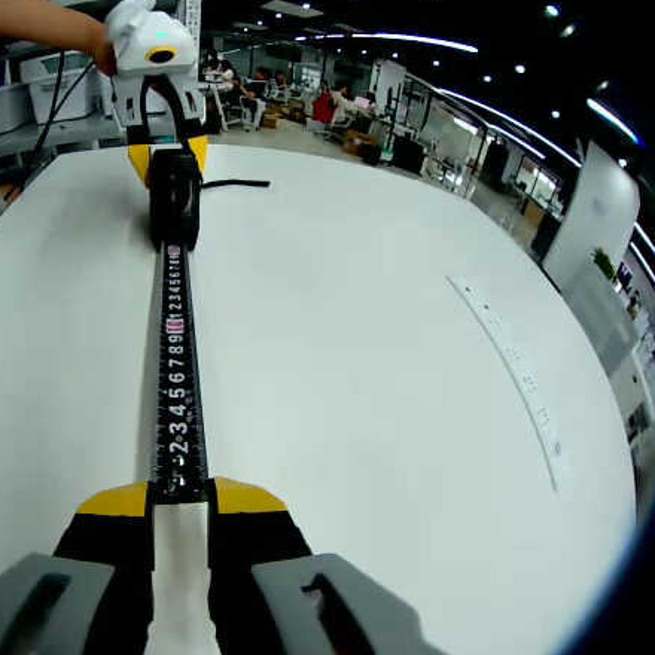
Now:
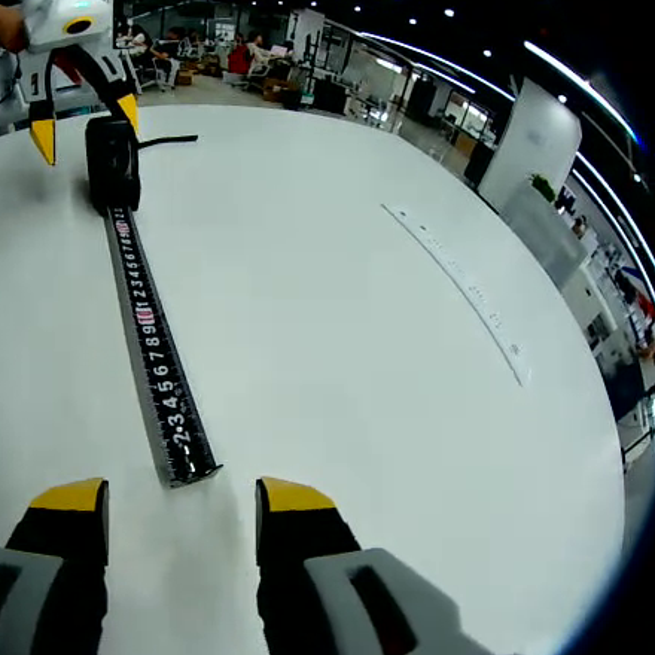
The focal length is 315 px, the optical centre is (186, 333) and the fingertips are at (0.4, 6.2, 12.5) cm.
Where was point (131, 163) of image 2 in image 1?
[192, 199]
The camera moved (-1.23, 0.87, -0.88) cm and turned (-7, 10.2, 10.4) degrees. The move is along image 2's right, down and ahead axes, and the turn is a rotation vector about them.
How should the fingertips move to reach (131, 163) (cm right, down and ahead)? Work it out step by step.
Match in image 1: (192, 199)
Lens distortion: too large to triangulate
Depth by eye: about 24.3 cm
Right of the camera: about -4.8 cm
Down from the camera: about -14.9 cm
From the fingertips = (right, down, depth) - fingertips = (-4.8, -14.9, 24.3) - (0.4, 6.2, 12.5) = (-5.2, -21.1, 11.8) cm
Between the fingers? no
